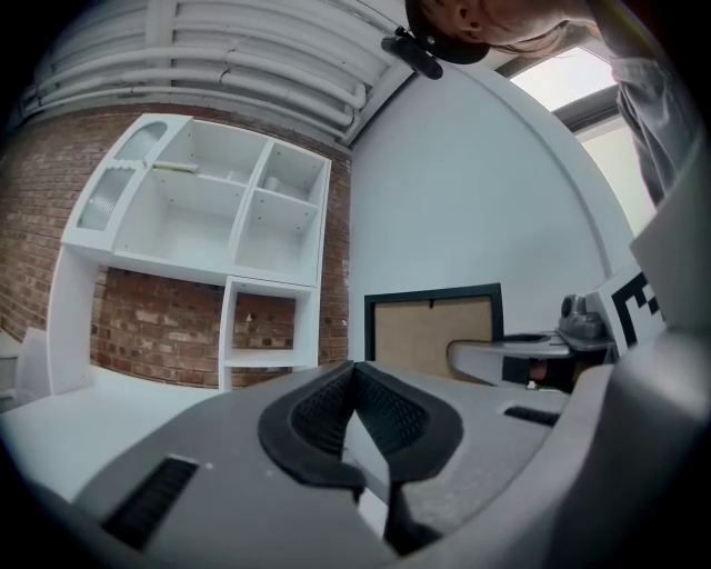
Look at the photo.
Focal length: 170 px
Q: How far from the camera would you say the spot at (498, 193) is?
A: 390 mm
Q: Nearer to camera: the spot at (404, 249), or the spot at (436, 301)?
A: The spot at (436, 301)
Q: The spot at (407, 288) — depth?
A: 659 mm
